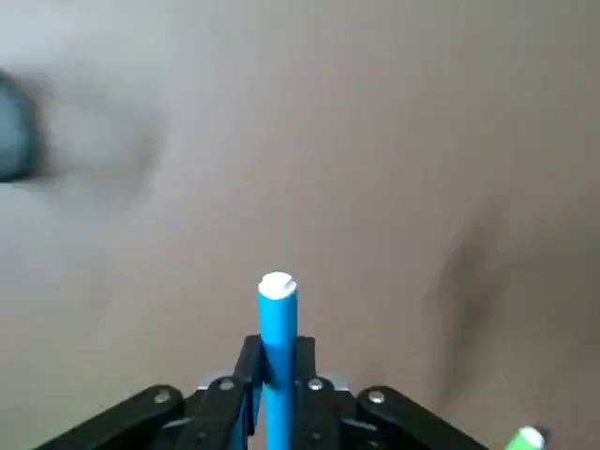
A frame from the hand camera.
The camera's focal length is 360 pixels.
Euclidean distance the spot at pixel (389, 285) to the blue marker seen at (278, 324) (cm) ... 14
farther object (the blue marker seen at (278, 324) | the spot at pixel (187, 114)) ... spot at pixel (187, 114)
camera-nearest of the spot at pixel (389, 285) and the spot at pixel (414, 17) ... spot at pixel (414, 17)
